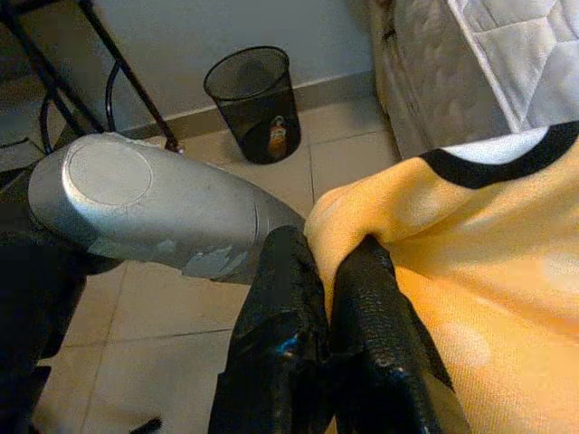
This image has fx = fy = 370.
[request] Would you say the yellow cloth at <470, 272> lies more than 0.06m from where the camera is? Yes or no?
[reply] Yes
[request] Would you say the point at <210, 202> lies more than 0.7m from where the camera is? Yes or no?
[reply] No
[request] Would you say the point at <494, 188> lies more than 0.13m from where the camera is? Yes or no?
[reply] No
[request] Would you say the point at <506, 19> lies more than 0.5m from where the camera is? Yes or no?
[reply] No
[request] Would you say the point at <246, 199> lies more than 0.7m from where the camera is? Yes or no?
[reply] No
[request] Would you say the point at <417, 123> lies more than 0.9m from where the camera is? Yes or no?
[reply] No
